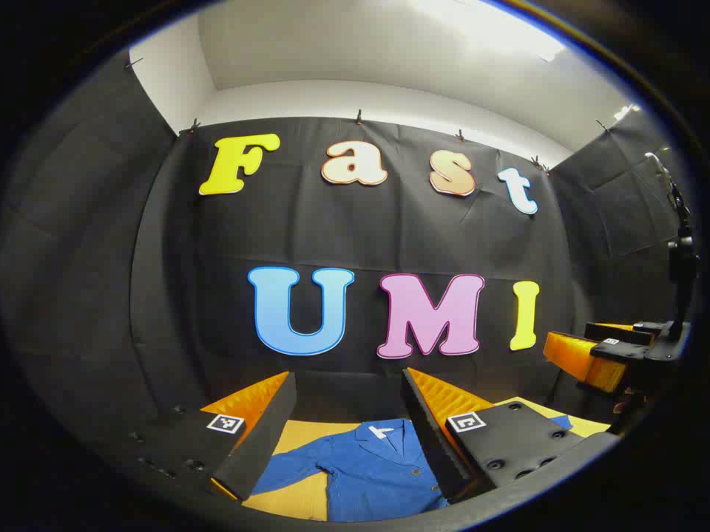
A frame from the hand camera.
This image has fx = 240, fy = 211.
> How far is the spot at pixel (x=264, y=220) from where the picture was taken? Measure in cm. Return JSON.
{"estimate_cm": 74}
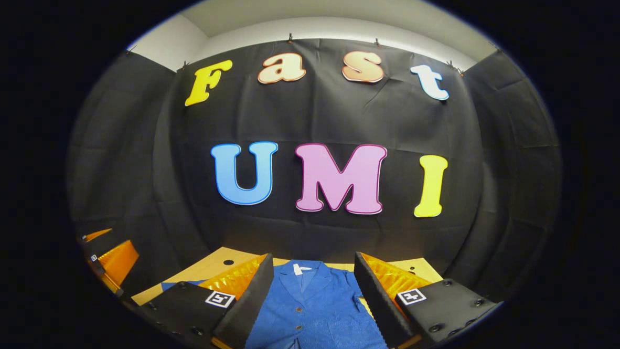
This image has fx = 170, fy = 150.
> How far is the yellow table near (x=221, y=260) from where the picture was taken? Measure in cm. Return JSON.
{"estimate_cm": 68}
